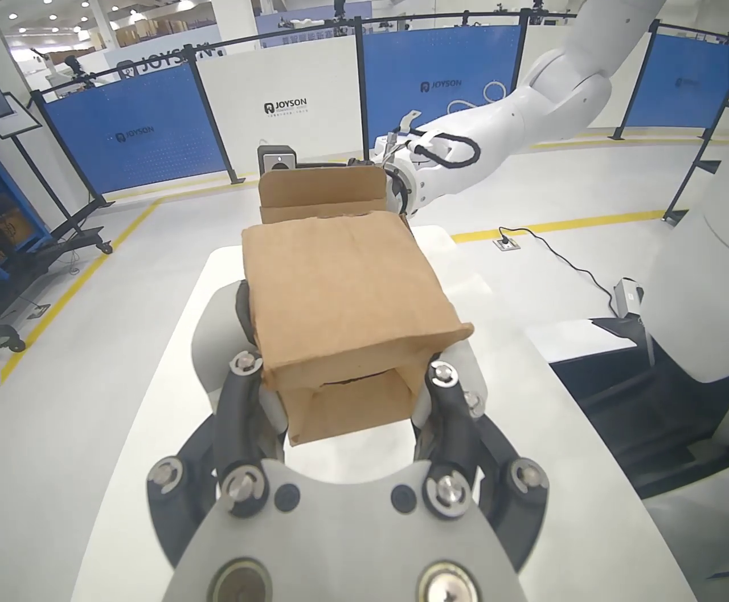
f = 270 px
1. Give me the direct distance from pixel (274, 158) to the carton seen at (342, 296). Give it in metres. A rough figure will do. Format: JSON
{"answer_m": 0.22}
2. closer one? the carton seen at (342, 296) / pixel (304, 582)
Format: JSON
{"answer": "pixel (304, 582)"}
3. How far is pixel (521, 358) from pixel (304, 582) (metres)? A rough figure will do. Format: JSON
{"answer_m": 0.44}
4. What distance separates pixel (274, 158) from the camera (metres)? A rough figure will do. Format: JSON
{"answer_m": 0.25}
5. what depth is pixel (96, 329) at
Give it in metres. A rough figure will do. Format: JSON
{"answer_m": 1.42}
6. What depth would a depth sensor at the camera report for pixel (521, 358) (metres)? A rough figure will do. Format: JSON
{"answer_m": 0.40}
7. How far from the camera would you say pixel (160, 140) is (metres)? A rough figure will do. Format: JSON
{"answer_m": 2.57}
